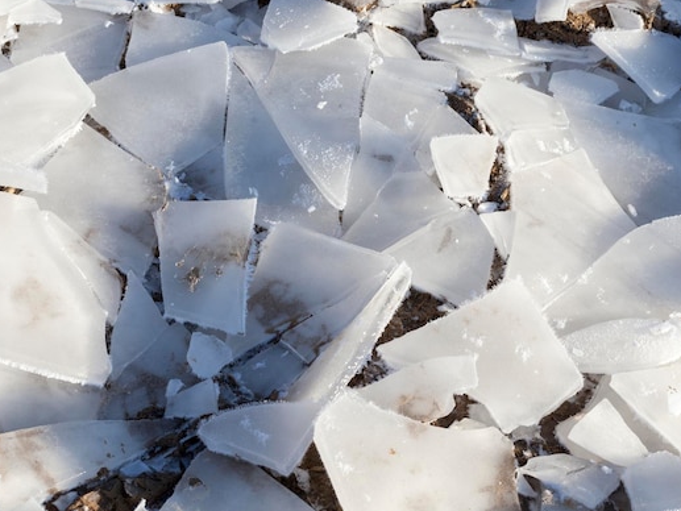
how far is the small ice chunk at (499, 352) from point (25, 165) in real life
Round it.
0.6 meters
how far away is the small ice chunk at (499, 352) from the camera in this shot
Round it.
1.5 meters
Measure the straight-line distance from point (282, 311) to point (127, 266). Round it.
0.2 meters
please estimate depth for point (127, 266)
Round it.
1.6 meters
